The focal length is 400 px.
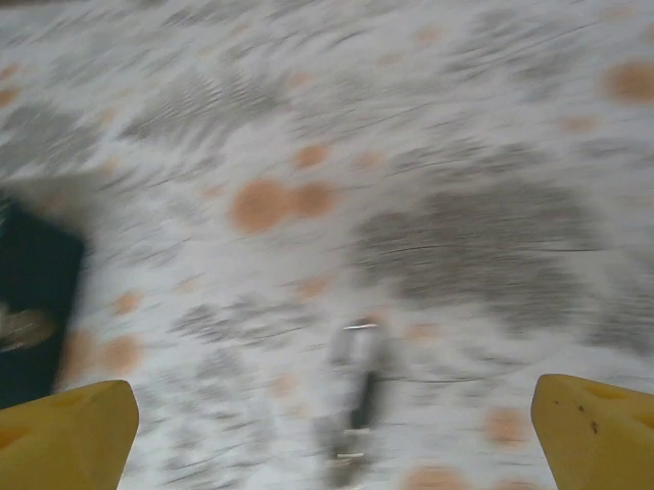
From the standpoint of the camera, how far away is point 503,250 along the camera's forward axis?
25.1 cm

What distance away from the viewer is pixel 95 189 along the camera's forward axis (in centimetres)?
33.8

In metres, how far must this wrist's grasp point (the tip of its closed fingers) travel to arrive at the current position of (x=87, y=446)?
0.05

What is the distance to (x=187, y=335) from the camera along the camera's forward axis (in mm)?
271

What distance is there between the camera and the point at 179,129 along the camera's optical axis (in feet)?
1.14

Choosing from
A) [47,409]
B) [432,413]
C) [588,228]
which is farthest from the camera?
[588,228]

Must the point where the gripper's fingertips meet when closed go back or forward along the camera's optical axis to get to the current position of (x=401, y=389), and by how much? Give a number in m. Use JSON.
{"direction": "forward", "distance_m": 0.138}

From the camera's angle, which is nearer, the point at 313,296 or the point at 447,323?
the point at 447,323

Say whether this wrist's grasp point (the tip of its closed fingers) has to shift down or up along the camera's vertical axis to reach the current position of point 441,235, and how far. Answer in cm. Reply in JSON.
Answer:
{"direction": "up", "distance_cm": 4.2}

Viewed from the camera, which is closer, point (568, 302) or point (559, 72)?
point (568, 302)

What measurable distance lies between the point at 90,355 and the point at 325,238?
7.31 inches

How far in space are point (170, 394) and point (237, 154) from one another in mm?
185

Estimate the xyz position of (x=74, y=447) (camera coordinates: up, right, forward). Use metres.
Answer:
(-0.037, -0.047, 0.073)

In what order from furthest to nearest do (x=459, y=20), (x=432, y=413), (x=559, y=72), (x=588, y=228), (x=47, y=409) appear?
1. (x=459, y=20)
2. (x=559, y=72)
3. (x=588, y=228)
4. (x=432, y=413)
5. (x=47, y=409)

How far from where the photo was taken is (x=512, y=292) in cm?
24.0

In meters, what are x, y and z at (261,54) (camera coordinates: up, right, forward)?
(0.174, -0.063, 0.362)

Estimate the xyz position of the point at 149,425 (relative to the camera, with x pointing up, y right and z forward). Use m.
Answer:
(-0.115, -0.115, 0.252)

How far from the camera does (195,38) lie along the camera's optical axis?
38.9cm

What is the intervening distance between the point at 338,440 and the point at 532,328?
13.0 centimetres

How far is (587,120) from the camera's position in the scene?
0.27 metres

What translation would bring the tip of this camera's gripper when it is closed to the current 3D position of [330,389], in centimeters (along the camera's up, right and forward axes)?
(-5.1, -0.1, 14.6)

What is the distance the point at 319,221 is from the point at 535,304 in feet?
0.49

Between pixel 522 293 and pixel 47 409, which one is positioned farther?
pixel 522 293

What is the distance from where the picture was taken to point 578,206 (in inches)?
9.92

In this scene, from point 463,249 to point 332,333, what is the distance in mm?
99

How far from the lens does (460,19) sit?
0.33 m

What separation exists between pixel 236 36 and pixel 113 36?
14.6 cm
